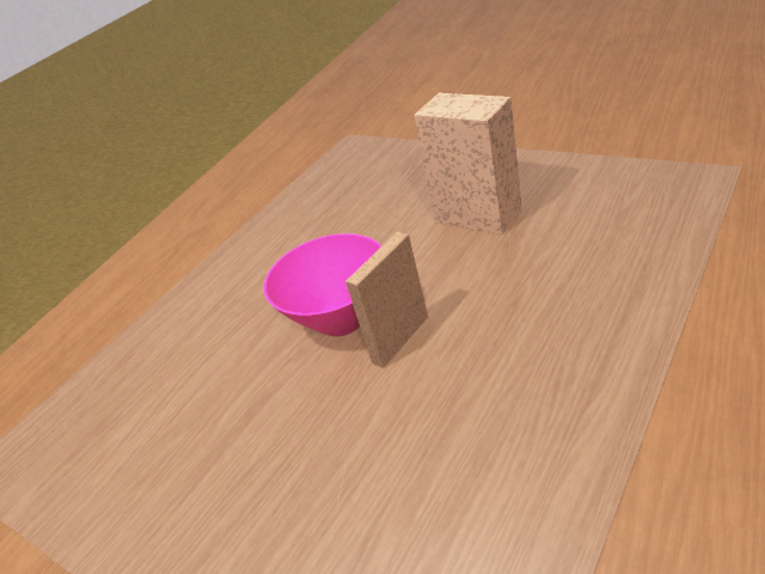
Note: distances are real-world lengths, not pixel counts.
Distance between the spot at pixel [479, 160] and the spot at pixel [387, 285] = 5.8 inches
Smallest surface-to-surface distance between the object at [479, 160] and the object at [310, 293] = 3.8 inches
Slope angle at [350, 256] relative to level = 62°
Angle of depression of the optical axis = 38°
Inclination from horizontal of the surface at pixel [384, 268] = 89°
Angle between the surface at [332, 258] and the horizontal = 61°
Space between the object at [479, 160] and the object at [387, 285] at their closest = 4.5 inches
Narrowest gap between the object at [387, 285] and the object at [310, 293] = 0.2 inches
